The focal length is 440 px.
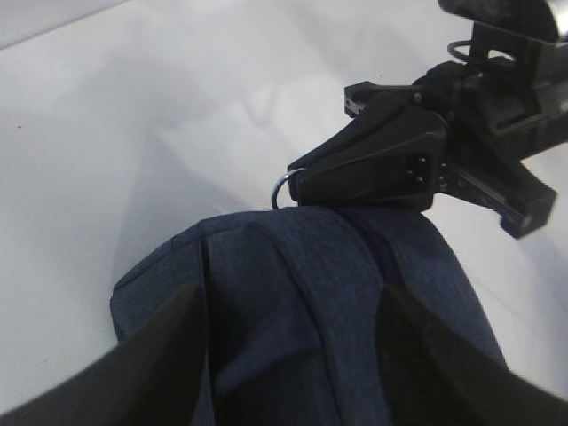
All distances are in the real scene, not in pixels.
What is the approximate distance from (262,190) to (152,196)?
96 millimetres

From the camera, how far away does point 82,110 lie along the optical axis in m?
0.340

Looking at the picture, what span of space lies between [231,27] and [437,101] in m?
0.261

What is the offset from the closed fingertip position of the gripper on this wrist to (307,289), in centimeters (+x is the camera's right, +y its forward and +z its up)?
(0.7, 4.8, -0.4)

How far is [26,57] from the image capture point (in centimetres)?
33.6

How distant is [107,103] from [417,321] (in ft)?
1.066

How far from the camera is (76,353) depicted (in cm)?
28.5

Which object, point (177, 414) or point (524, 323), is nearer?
point (177, 414)

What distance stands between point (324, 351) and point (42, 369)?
20.7 centimetres

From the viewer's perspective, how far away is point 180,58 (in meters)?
0.397

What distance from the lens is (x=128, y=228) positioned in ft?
1.066

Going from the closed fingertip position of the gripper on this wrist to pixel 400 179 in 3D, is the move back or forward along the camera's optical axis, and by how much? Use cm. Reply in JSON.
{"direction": "forward", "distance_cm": 12.2}

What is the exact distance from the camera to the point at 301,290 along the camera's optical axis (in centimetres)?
16.9

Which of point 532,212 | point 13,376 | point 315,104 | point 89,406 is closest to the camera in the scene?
point 89,406

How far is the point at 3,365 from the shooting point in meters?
0.265

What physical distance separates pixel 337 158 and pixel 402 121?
41 millimetres

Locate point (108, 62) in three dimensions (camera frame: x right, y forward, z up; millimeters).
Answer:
(-146, 365, 113)

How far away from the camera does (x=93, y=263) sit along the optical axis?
0.307 m

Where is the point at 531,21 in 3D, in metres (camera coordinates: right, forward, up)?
(0.116, 0.208, 0.083)

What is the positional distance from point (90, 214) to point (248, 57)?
0.709 feet

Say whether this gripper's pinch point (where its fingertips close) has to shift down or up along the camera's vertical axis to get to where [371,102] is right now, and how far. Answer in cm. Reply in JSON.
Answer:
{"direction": "up", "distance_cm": 8.8}

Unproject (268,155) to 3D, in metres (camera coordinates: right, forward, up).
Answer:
(-0.014, 0.401, 0.039)

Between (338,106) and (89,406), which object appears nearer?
(89,406)

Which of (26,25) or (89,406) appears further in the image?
(26,25)

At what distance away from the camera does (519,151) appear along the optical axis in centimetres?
25.4

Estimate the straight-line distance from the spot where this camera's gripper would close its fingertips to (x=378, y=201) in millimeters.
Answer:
138

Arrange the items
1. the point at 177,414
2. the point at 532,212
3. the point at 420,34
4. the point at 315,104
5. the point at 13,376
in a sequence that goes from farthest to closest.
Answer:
the point at 420,34
the point at 315,104
the point at 13,376
the point at 532,212
the point at 177,414
